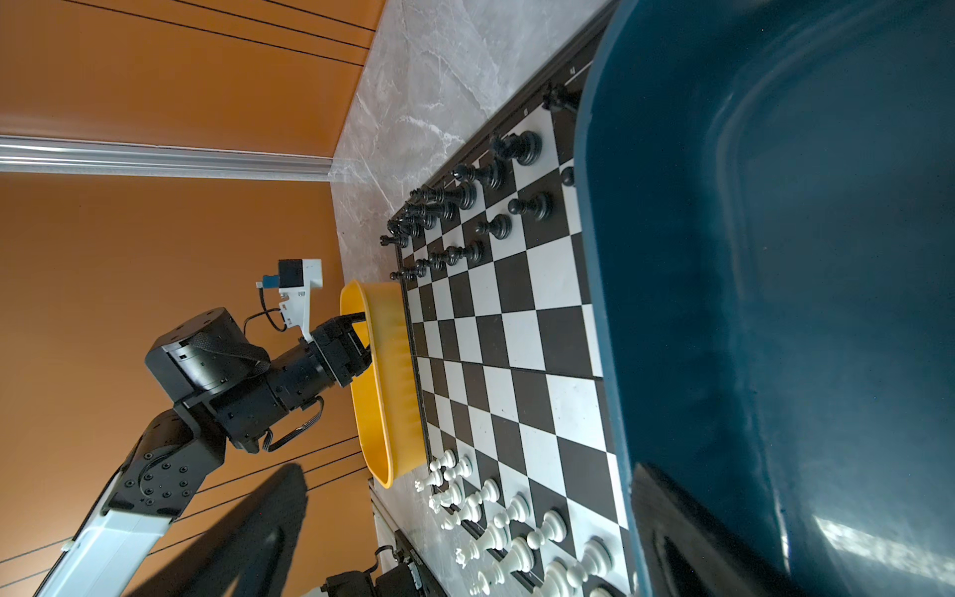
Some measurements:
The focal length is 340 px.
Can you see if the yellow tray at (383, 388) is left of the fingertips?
Yep
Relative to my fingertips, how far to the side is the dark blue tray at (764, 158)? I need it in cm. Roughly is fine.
The side offset from the fingertips to the dark blue tray at (764, 158) works out to 11cm to the right.
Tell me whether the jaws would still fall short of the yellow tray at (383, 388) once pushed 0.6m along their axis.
Nope
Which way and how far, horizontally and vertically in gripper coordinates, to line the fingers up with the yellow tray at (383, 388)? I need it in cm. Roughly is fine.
The sideways and vertical offset from the gripper's axis to the yellow tray at (383, 388) is 9cm to the left and 18cm down.
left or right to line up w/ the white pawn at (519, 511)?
To reach the white pawn at (519, 511), the hand has to go right.
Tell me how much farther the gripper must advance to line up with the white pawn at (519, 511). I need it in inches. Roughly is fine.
Counting only the direction the gripper points, the white pawn at (519, 511) is ahead of the jaw tips by 3in.
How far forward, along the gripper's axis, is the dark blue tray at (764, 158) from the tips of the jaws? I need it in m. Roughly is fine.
In the gripper's forward direction, the gap from the tips to the dark blue tray at (764, 158) measures 0.06m.
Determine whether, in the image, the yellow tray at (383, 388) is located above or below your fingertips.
In the image, the yellow tray at (383, 388) is above the fingertips.
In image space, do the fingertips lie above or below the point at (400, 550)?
The fingertips appear above the point at (400, 550) in the photo.
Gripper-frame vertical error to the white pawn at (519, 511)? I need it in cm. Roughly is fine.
In the gripper's frame, the vertical correction needed to align with the white pawn at (519, 511) is 15cm down.
